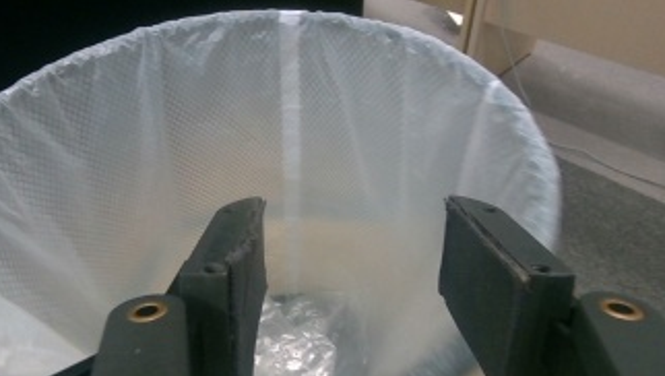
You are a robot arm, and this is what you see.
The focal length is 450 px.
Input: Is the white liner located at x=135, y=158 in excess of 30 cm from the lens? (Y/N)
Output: N
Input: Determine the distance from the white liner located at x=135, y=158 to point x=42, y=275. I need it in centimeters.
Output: They're about 8 cm apart.
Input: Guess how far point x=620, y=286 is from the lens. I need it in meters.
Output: It's about 1.20 m away.
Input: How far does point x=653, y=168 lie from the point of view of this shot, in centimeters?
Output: It's about 152 cm away.
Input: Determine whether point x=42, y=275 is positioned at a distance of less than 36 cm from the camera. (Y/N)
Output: Y
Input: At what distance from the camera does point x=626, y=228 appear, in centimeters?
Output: 134 cm.
